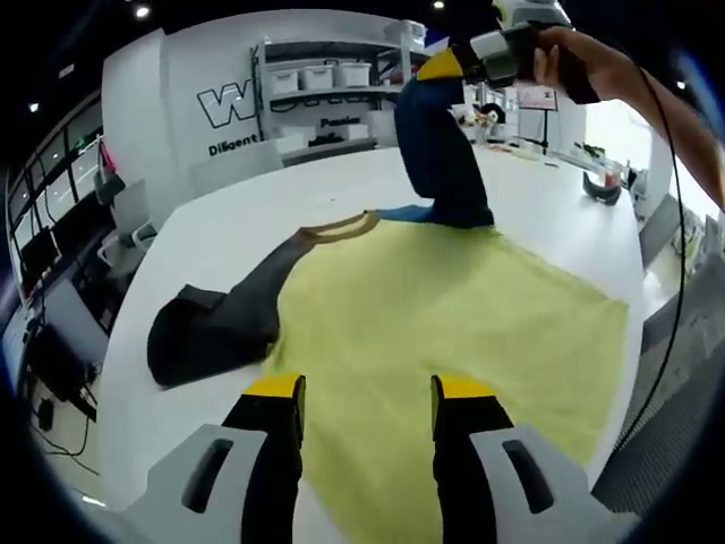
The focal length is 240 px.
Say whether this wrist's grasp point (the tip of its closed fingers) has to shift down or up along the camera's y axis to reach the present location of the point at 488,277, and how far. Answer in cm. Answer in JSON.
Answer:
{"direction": "up", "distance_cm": 4.4}

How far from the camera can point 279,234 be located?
1.255ft

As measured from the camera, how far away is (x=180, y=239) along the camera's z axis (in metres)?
0.435

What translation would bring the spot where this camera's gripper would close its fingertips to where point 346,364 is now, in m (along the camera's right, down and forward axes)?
(-0.014, 0.022, 0.054)

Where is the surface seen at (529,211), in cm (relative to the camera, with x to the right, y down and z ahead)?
(33.7, -12.5, 40.6)

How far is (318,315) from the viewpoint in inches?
8.78

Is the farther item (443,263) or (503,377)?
(443,263)

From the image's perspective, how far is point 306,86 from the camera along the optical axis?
1.620 m

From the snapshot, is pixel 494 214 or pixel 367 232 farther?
pixel 494 214

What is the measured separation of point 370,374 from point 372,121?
2.406m

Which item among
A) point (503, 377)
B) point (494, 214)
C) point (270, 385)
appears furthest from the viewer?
point (494, 214)

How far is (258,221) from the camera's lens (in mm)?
444

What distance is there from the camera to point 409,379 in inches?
6.42

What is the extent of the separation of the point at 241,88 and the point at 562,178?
8.999ft

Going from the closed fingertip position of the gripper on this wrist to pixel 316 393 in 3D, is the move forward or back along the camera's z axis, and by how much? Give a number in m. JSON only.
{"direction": "forward", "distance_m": 0.033}

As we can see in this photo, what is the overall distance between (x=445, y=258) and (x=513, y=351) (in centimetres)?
14.5

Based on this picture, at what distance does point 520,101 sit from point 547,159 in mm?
1026

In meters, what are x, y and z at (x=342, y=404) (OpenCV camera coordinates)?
(-0.017, 0.093, 0.150)

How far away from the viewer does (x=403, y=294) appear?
9.41 inches

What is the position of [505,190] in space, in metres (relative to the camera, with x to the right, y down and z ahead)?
(0.350, -0.203, 0.511)

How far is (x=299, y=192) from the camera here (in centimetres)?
57.5

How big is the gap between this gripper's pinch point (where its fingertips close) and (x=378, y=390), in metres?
0.049

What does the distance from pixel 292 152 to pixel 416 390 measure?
2.110 metres

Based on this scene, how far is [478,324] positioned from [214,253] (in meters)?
0.404

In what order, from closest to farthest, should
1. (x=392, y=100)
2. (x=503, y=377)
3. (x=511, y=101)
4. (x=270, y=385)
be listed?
(x=270, y=385)
(x=503, y=377)
(x=392, y=100)
(x=511, y=101)

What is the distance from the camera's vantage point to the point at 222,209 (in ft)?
1.860
